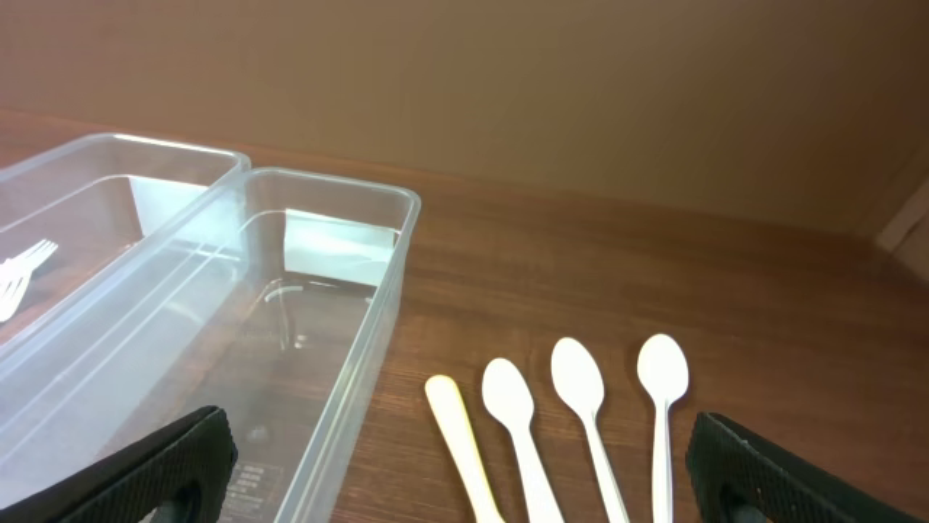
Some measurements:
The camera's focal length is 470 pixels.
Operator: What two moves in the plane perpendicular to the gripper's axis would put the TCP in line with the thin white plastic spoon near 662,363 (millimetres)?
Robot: It's 154 millimetres to the right and 152 millimetres down in the gripper's frame.
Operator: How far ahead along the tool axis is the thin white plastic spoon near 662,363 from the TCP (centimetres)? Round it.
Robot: About 23 centimetres, forward only.
